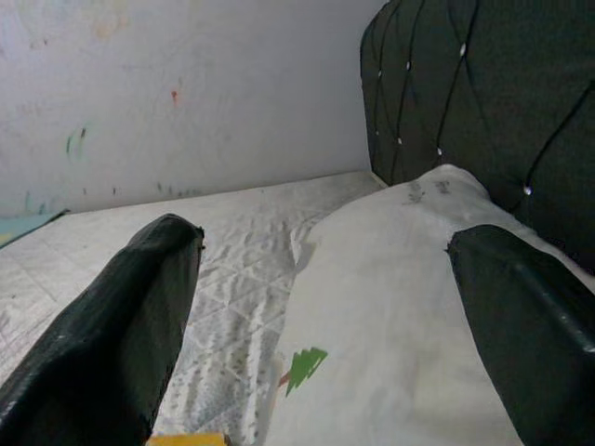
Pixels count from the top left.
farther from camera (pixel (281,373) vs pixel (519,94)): pixel (519,94)
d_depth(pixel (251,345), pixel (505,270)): 0.471 meters
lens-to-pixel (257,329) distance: 0.584 meters
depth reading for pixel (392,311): 0.304 meters
